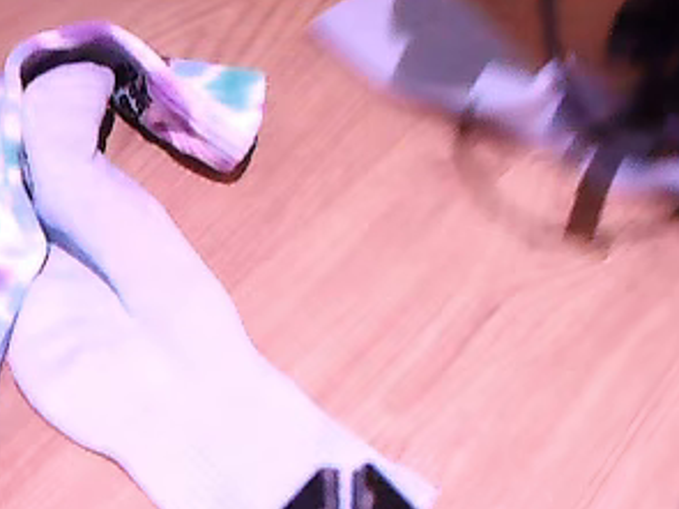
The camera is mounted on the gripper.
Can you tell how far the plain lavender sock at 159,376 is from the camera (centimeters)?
37cm
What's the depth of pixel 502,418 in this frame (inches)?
15in
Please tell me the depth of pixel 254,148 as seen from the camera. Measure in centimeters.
45cm
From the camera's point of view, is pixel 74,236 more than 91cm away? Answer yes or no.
no
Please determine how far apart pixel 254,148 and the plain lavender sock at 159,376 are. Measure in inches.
5in
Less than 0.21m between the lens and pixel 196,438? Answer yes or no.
no
